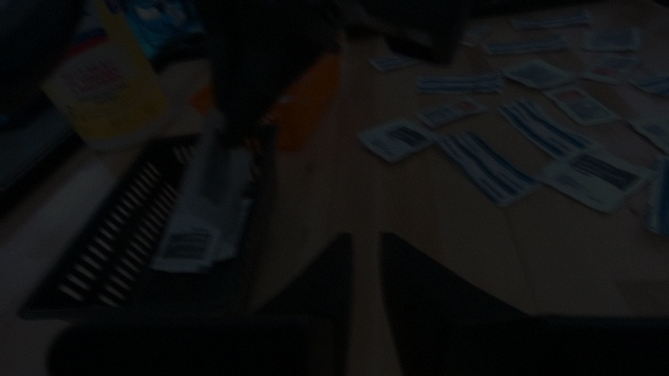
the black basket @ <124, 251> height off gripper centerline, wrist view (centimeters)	6.2 down
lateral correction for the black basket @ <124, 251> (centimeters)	15.5 to the left
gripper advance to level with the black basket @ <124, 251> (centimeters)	10.5
